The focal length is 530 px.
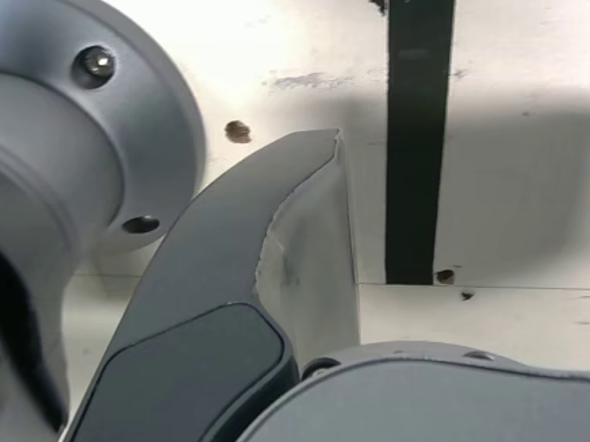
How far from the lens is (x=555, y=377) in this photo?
5.7 centimetres

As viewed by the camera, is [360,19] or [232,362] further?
[360,19]

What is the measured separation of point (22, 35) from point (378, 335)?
184 millimetres

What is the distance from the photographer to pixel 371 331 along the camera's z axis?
24.6 centimetres

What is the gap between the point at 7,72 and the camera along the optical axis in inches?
6.58

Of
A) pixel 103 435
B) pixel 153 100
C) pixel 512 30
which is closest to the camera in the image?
pixel 103 435

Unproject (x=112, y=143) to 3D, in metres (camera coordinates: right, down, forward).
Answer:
(-0.060, -0.026, 0.178)

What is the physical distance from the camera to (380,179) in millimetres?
193

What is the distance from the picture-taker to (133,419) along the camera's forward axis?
0.067 m

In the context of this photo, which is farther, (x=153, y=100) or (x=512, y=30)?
(x=153, y=100)

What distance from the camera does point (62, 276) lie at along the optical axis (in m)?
0.158

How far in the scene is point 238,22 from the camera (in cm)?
16.4

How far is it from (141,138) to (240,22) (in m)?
0.051

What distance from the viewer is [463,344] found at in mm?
244

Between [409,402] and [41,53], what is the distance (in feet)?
0.515

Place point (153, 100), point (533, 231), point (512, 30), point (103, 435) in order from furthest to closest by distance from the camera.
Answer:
point (533, 231), point (153, 100), point (512, 30), point (103, 435)

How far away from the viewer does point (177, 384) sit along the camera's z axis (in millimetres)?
69

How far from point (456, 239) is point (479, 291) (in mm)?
31

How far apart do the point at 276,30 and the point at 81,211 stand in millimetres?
81

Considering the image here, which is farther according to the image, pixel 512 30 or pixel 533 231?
pixel 533 231

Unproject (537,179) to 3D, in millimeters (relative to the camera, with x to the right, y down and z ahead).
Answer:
(88, -15, 184)

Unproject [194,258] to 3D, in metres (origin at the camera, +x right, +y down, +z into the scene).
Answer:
(-0.016, 0.006, 0.087)
